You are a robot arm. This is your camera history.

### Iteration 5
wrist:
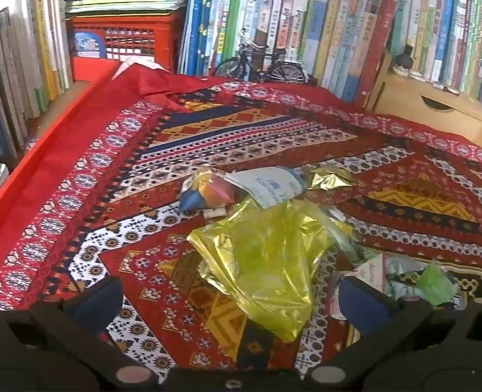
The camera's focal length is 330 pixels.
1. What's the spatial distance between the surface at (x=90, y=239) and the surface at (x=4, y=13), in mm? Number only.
345
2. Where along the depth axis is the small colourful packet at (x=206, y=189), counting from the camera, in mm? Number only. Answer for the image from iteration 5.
365
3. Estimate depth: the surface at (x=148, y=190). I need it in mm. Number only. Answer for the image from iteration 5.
409

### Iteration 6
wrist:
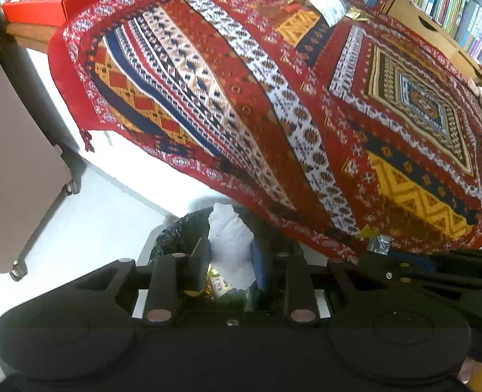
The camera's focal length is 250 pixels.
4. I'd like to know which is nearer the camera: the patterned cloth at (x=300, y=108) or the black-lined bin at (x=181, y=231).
patterned cloth
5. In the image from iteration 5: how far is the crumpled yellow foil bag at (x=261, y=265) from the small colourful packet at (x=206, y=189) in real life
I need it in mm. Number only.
105
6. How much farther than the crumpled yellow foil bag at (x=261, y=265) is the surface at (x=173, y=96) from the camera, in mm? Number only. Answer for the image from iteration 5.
219

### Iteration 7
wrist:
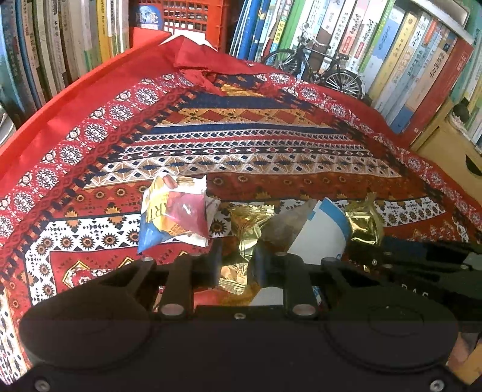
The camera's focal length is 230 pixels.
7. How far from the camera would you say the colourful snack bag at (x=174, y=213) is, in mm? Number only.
147
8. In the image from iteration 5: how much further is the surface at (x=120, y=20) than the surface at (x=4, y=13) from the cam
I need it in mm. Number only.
177
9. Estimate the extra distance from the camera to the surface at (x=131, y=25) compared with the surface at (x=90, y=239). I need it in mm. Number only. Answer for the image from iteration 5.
157
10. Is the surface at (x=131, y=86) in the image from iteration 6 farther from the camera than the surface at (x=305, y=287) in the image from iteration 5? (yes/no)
No.
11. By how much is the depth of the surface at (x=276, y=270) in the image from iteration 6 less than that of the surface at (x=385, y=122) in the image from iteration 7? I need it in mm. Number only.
223
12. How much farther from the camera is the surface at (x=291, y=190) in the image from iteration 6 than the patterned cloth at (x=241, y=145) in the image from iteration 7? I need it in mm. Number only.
41
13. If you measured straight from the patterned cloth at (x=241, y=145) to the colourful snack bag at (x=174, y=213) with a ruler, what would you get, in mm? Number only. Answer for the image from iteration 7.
128
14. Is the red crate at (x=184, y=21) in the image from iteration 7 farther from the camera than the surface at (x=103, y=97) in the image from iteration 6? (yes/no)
Yes.
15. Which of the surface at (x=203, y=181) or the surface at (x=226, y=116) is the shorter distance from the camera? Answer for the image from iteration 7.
surface at (x=203, y=181)
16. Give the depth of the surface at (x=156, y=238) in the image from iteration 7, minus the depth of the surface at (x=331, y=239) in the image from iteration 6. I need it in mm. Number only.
-198
